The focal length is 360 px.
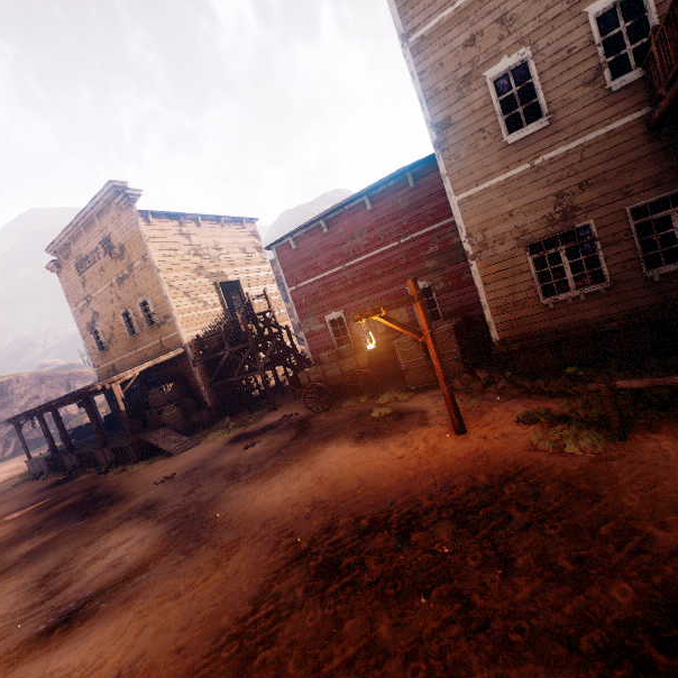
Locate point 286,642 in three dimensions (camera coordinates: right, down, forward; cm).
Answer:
(-56, 329, 390)

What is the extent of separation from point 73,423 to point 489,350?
139 feet

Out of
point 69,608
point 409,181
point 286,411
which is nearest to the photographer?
point 69,608

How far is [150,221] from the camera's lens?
18.1 metres

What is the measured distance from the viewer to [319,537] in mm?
5609

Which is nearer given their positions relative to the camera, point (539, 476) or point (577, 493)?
point (577, 493)

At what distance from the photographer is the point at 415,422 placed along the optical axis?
9.03 meters

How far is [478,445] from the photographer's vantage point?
6.73 m

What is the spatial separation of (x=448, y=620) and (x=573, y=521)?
1.90 m

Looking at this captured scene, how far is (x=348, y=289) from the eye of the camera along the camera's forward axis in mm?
14774

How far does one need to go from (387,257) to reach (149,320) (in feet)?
44.0

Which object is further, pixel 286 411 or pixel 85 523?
pixel 286 411

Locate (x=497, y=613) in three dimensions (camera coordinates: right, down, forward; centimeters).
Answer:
(151, 260, 336)

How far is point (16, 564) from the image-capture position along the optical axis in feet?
29.3

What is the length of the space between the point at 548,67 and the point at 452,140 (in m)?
2.26

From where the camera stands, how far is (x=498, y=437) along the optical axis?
676 centimetres

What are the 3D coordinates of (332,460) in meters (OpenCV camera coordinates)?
(-0.14, 2.85, 8.40)

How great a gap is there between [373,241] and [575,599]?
39.9 ft

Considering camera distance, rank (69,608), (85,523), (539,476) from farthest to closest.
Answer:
(85,523) → (69,608) → (539,476)

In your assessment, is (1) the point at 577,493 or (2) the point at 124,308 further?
(2) the point at 124,308

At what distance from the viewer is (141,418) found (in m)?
18.5

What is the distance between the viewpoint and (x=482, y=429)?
7329 millimetres

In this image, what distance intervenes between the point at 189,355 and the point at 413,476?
48.2ft
